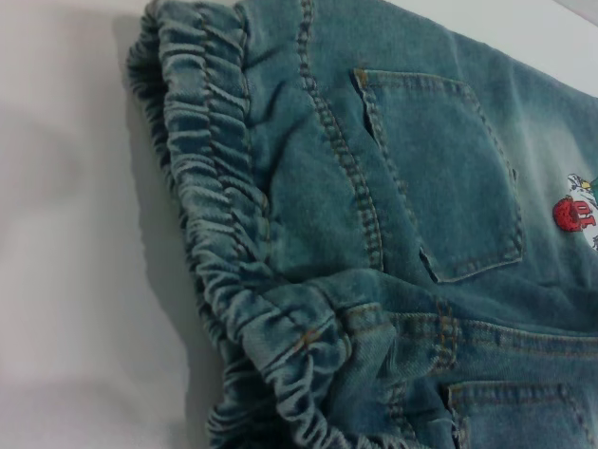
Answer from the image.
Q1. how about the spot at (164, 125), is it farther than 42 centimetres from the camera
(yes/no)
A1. No.

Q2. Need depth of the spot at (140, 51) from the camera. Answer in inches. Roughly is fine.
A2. 9 inches.

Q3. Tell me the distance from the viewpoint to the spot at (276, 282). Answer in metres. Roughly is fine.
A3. 0.24 metres.

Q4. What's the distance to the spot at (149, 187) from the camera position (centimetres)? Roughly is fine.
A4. 23 centimetres.

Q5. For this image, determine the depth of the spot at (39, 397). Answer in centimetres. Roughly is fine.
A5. 19 centimetres.

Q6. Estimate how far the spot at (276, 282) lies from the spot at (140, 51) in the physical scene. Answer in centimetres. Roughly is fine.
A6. 11 centimetres.

